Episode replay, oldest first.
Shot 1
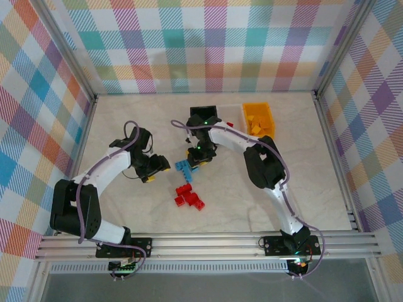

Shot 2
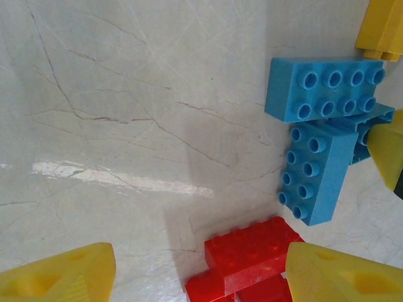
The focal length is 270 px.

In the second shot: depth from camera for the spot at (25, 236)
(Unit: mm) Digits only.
140

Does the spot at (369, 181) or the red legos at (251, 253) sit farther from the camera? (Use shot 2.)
spot at (369, 181)

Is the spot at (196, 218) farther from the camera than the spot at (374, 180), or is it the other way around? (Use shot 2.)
spot at (374, 180)

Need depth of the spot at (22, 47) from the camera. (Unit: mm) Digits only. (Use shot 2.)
106

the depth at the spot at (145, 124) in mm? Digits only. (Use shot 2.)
139

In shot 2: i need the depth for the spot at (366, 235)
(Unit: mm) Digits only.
275

